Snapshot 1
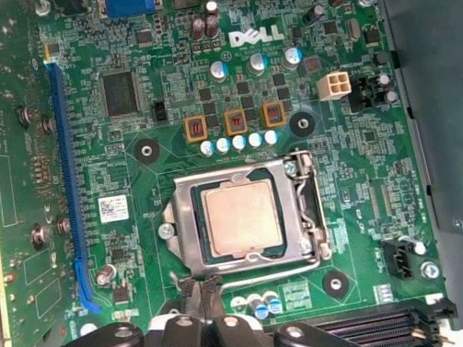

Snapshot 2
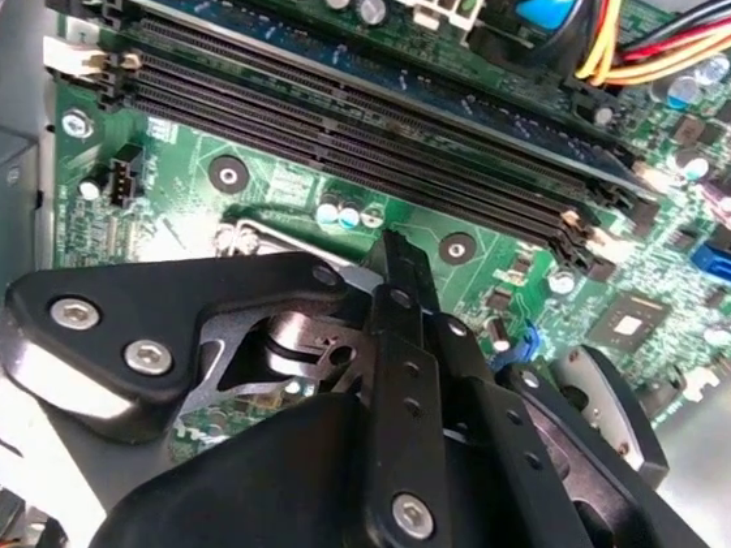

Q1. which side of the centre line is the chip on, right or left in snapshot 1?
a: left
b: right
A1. a

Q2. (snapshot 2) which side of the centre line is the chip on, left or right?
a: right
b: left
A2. a

